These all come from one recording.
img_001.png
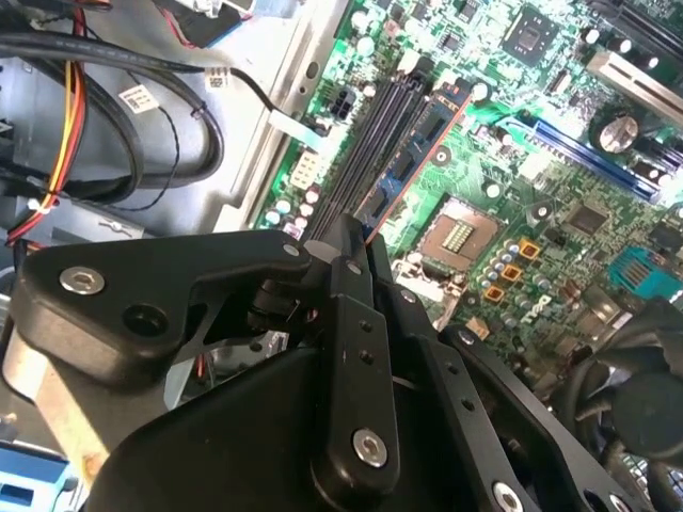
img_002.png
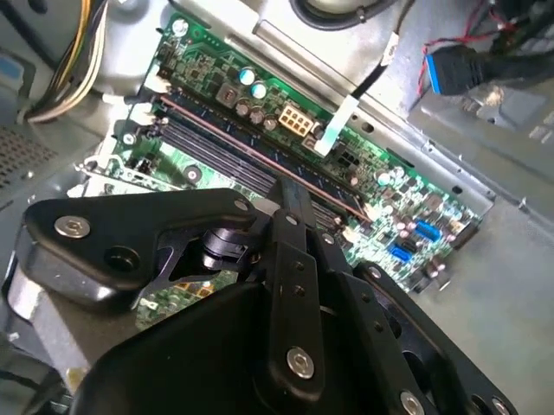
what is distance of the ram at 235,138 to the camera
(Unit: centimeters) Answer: 18.1
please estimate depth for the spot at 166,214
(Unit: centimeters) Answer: 9.0
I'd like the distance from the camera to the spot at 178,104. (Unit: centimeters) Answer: 17.6
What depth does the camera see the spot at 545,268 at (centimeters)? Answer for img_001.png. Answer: 28.0
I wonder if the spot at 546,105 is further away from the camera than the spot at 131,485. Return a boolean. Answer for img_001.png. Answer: true
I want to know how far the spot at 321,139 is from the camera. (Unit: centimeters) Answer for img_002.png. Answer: 19.4
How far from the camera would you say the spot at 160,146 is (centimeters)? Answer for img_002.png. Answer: 21.4
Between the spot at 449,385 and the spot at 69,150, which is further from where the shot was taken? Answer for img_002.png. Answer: spot at 69,150
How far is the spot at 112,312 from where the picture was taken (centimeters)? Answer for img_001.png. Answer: 6.6
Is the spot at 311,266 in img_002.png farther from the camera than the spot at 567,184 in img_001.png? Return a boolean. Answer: false
